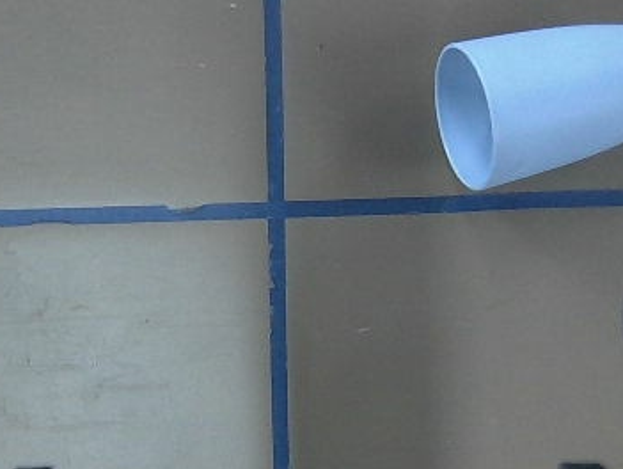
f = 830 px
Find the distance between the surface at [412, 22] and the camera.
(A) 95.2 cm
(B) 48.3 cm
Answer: B
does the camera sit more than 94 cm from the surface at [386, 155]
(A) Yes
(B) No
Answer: B
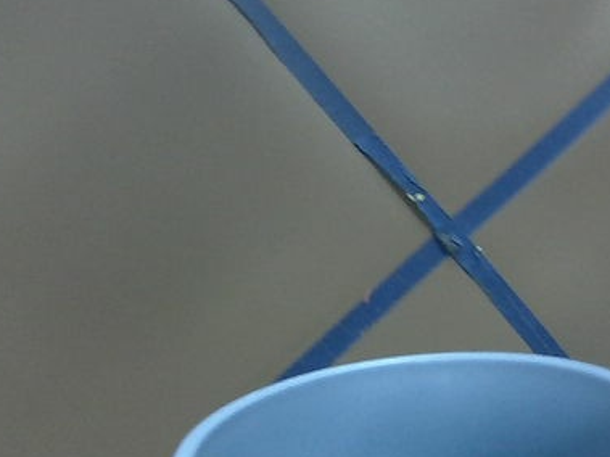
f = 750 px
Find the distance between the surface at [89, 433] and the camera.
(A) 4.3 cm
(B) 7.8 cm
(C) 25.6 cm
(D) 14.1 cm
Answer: C
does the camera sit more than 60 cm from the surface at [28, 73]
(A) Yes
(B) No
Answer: B
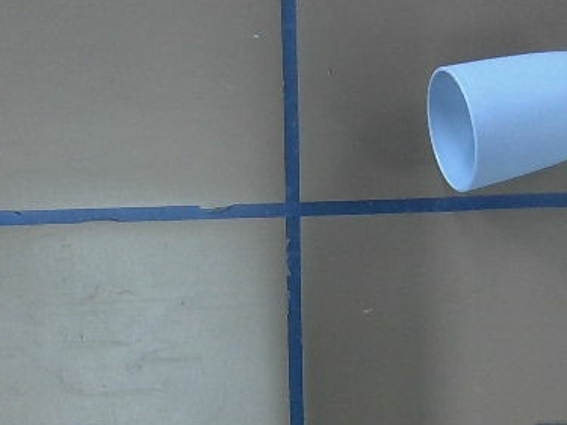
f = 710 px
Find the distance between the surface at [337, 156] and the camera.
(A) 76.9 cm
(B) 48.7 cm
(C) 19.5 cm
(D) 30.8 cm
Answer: B
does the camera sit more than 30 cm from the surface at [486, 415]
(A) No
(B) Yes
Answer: B
